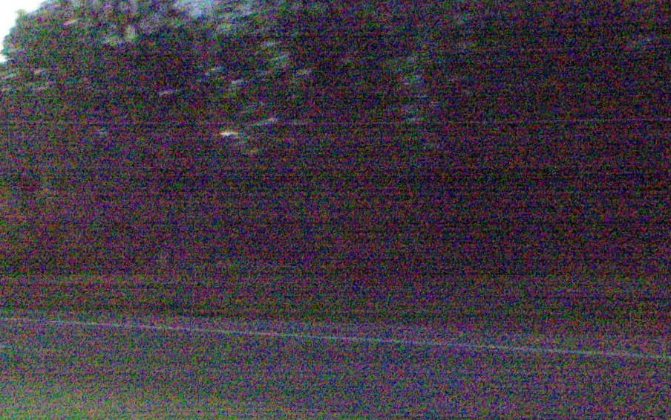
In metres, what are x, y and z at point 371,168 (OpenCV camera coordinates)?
(1.29, -1.48, 27.51)

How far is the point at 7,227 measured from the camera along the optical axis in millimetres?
44751

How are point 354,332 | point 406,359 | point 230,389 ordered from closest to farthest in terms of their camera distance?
1. point 230,389
2. point 406,359
3. point 354,332

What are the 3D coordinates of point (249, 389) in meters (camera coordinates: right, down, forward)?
(-0.99, 1.96, 8.16)

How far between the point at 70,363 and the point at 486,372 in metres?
5.83

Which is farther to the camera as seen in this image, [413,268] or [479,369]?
[413,268]

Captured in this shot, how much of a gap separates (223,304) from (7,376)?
36.8 feet

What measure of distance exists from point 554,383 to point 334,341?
5048 millimetres

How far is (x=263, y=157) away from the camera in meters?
37.3

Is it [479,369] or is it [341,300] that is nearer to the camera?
[479,369]

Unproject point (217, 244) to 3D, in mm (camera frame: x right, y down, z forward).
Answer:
(-6259, 1732, 38070)

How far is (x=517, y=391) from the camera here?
8386mm

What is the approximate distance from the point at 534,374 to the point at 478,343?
130 inches

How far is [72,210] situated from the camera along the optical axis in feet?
142

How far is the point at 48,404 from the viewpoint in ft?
23.9

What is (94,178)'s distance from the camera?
2007 inches

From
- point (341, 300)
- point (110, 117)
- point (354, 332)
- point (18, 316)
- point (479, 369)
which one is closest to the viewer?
point (479, 369)

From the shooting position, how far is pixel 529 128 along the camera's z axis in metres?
33.9

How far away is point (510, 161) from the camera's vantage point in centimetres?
3328

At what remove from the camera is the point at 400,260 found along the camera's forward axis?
25085 millimetres

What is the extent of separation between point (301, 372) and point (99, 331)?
6.63 meters

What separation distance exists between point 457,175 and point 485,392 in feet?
137

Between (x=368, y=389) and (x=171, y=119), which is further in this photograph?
(x=171, y=119)
